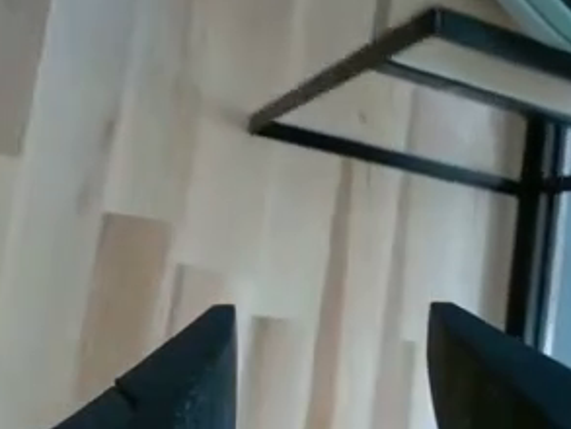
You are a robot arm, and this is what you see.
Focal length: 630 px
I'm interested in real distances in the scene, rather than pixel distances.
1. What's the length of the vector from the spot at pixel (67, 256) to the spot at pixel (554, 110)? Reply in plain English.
~0.241 metres
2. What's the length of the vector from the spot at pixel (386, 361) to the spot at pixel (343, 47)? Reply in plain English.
~0.197 metres
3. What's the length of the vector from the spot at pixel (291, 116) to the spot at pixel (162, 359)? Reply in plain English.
~0.307 metres
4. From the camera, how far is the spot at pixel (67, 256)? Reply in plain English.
Around 0.325 metres.
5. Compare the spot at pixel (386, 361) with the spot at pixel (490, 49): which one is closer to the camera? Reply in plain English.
The nearer one is the spot at pixel (490, 49).
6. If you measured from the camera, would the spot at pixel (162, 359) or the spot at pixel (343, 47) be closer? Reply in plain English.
The spot at pixel (162, 359), it seems.
